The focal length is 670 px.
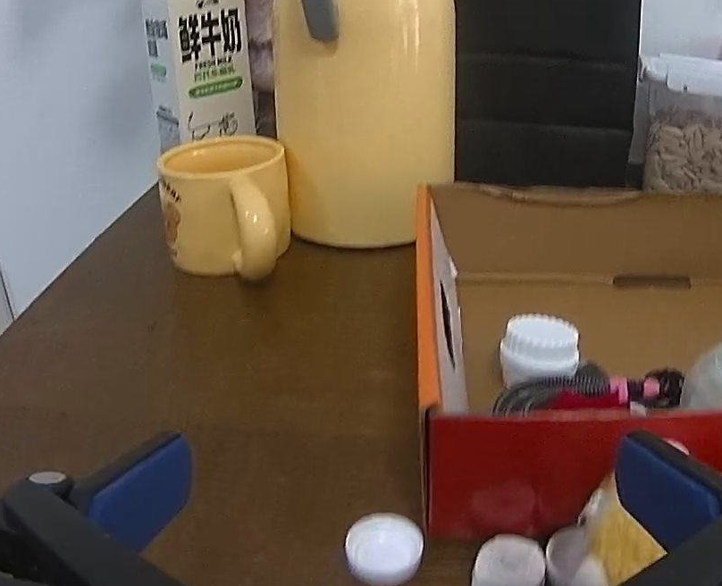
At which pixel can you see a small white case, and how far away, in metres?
(506,570), 0.231 metres

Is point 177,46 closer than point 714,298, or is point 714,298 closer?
point 714,298

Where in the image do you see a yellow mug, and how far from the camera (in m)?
(227, 217), 0.445 m

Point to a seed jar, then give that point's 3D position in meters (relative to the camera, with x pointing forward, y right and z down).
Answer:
(696, 137), at (0.540, 0.303, -0.141)

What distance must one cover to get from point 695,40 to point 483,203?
0.40 m

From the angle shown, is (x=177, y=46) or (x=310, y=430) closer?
(x=310, y=430)

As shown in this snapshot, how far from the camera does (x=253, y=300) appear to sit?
44.2cm

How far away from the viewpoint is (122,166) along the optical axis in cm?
78.3

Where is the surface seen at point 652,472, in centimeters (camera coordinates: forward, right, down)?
(11.7, 5.6, 3.5)

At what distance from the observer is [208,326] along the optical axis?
0.41 metres

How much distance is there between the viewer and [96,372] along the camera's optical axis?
372mm

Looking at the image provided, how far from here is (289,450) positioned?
1.027 feet

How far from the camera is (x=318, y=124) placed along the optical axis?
18.23 inches

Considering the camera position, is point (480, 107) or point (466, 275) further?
point (480, 107)

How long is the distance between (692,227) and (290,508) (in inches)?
12.69

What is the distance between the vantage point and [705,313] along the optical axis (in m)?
0.40

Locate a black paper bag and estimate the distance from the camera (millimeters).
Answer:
(544,7), 531 millimeters

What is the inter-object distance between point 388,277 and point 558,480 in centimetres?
25.0

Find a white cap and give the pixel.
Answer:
(383,549)

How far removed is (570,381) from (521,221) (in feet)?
0.47

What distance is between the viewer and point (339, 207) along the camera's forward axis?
48.8 cm

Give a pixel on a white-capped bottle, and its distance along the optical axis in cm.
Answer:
(540, 347), 32.0 cm

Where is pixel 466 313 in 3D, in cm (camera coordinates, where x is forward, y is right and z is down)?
(41.3, 6.6, 1.3)
